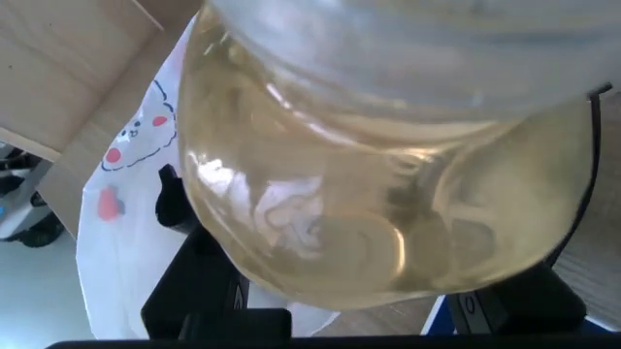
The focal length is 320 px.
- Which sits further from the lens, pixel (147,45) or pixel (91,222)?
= pixel (147,45)
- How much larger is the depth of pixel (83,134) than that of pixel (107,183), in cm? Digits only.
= 25.0
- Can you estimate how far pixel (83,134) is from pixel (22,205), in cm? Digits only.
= 99.9
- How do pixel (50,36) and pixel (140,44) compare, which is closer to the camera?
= pixel (50,36)
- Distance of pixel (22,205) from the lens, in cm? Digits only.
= 118.3
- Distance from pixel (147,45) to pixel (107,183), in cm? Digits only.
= 38.4
